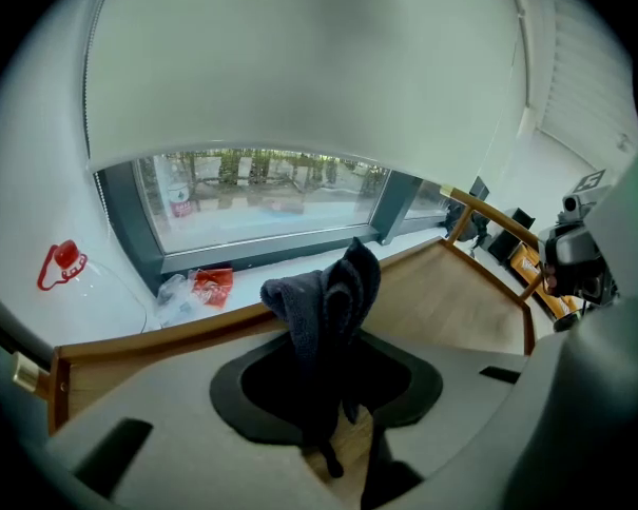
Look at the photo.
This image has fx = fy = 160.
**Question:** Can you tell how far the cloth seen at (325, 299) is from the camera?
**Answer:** 8.0 centimetres

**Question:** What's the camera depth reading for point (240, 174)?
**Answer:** 43.9 centimetres

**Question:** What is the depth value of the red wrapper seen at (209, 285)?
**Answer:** 40.4 centimetres

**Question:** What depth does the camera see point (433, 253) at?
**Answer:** 29.6 centimetres

